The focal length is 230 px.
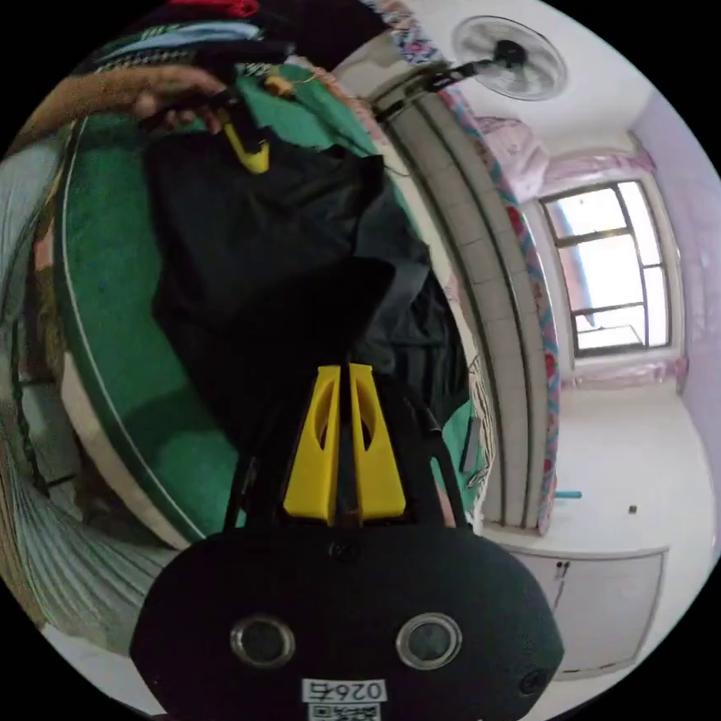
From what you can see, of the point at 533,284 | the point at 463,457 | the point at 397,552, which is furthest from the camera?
the point at 533,284

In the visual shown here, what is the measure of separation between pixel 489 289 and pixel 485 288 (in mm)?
26

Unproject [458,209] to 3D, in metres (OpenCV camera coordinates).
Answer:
(0.538, -0.828, 1.074)

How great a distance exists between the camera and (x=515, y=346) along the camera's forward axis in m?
1.235

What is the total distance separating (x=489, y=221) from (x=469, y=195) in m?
0.179

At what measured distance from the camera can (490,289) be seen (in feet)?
3.908

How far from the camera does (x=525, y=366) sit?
4.067 ft

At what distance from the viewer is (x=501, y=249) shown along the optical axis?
104.8cm

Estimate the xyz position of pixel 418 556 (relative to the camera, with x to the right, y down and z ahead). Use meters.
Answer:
(0.014, 0.044, 0.040)

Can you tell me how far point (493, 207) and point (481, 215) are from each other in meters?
0.080

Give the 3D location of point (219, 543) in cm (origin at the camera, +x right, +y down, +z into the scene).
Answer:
(-3.5, 4.6, 4.1)

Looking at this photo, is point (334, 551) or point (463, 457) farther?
point (463, 457)

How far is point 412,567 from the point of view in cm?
3.8

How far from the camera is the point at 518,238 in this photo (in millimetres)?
965

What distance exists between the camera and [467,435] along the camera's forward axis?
0.694 metres

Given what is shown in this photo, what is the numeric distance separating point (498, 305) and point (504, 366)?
393 millimetres

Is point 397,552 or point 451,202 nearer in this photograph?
point 397,552

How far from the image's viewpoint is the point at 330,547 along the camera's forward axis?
0.139 feet

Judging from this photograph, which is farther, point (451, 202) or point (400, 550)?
point (451, 202)

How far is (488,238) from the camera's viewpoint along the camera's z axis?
106.4cm

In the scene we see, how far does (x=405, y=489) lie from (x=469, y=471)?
2.558 feet

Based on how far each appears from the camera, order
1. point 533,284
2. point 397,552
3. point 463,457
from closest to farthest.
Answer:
point 397,552, point 463,457, point 533,284
